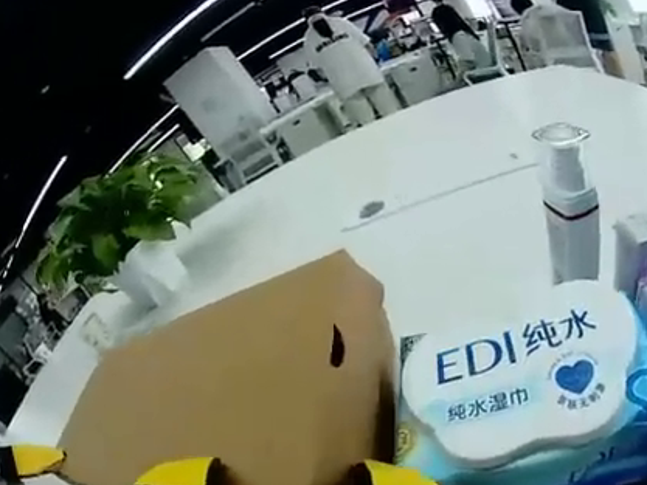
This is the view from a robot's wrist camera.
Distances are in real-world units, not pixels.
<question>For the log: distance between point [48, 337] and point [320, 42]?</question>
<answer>5.11 m</answer>
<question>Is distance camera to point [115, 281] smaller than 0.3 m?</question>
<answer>no</answer>
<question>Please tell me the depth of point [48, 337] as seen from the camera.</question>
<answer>3.48 m</answer>
